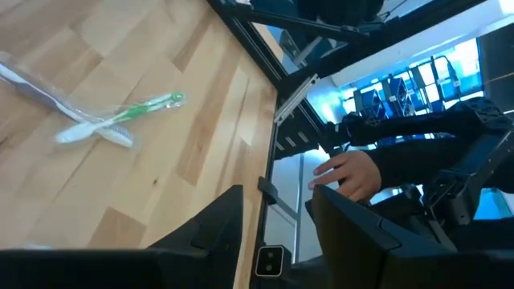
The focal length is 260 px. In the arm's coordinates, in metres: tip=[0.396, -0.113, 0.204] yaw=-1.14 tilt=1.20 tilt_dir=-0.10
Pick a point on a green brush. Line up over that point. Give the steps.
Green brush: at (132, 116)
Where the gripper would land: (70, 254)
Gap right in the picture: about 0.008 m
Gap up in the picture: about 0.155 m
Picture right, in the arm's axes = (cos(yaw), sin(yaw)) = (cos(-1.14), sin(-1.14)) = (0.418, -0.909)
Picture up, in the arm's axes = (-sin(yaw), cos(yaw)) = (0.909, 0.418)
Move = gap right * picture right + gap up * picture up = 0.008 * (0.418, -0.909) + 0.155 * (0.909, 0.418) = (0.144, 0.058) m
Goal = tip + move = (0.396, -0.113) + (0.144, 0.058) = (0.540, -0.055) m
Length of the move = sqrt(0.144^2 + 0.058^2) = 0.155 m
Lined up to begin with (within 0.02 m)? 0.155 >= 0.02, so no
